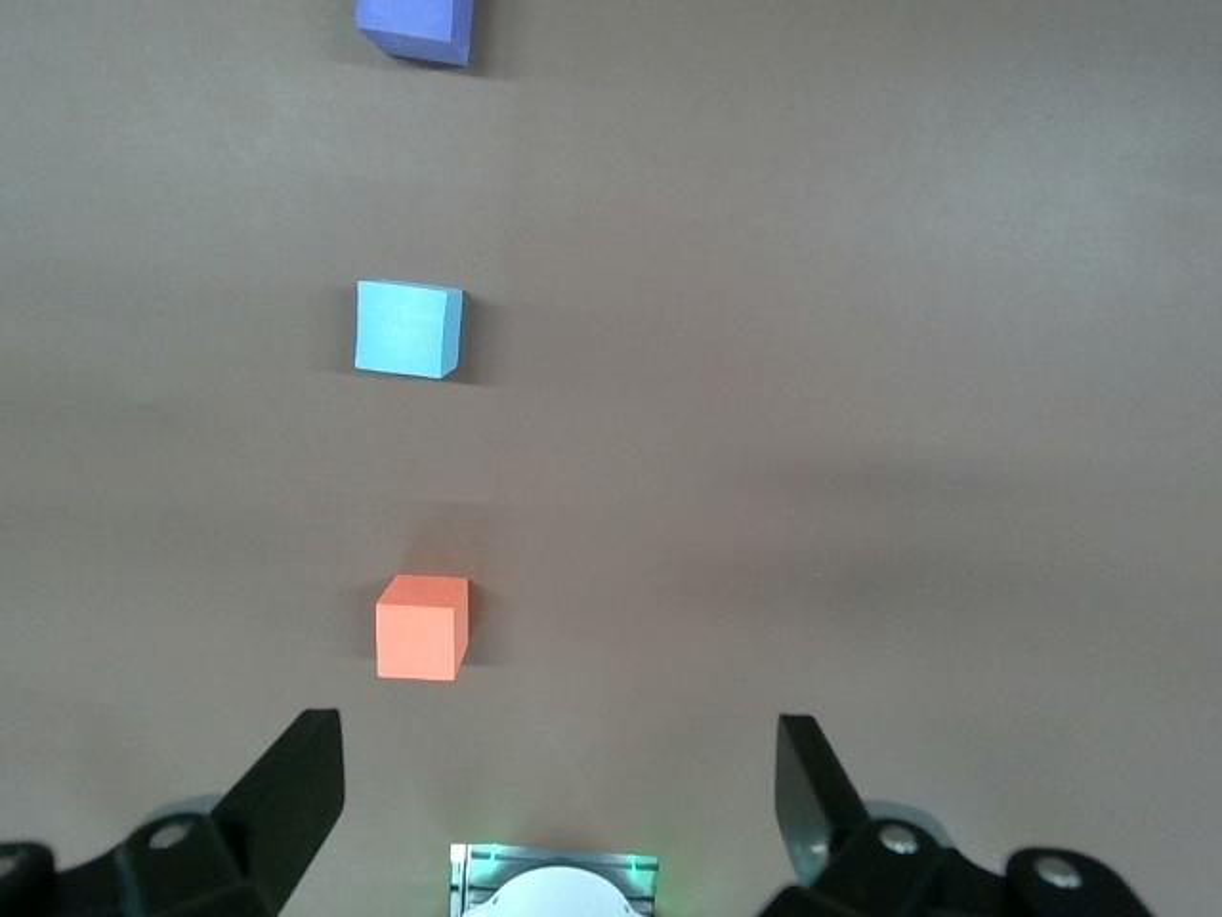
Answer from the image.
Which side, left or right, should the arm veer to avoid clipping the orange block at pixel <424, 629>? right
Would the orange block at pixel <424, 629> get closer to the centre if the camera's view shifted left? yes
